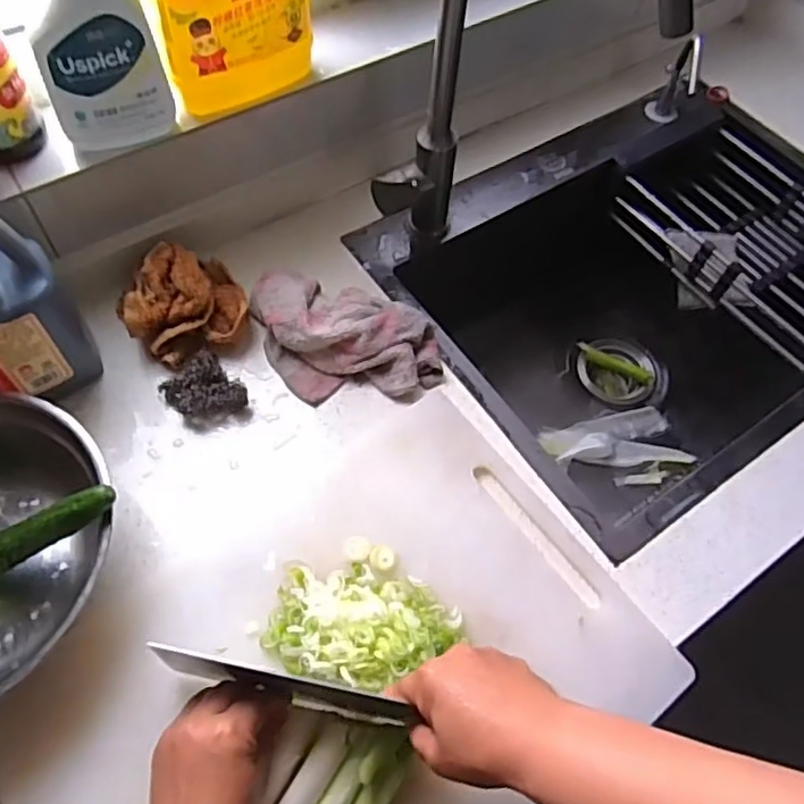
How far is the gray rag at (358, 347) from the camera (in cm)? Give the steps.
Edge pixels: (254, 318), (442, 365)
True size ≈ 19.8 cm
Size in pixels = √((442 - 254)² + (365 - 318)²) = 194 px
Focal length ≈ 680 px
Distance = focal length × true size / size in pixels = 680 × 19.8 / 194 = 69.4 cm
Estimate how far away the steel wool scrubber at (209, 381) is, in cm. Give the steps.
Edge pixels: (188, 358), (243, 415)
True size ≈ 7.8 cm
Size in pixels = √((243 - 188)² + (415 - 358)²) = 79 px
Distance = focal length × true size / size in pixels = 680 × 7.8 / 79 = 67.1 cm
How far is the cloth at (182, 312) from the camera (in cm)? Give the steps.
Edge pixels: (134, 276), (239, 337)
True size ≈ 12.4 cm
Size in pixels = √((239 - 134)² + (337 - 276)²) = 121 px
Distance = focal length × true size / size in pixels = 680 × 12.4 / 121 = 69.7 cm
